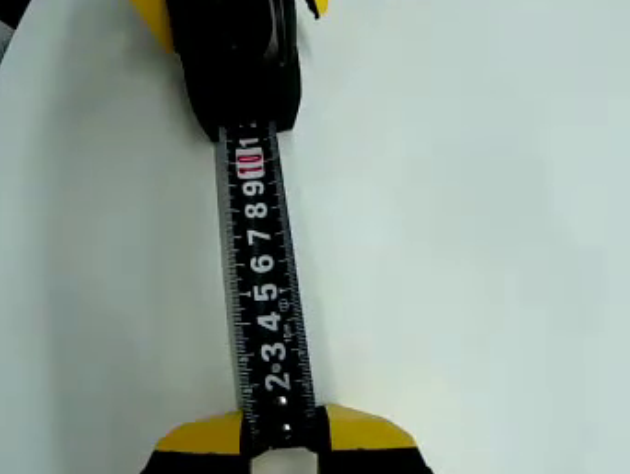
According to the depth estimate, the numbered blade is 12 centimetres from the camera.
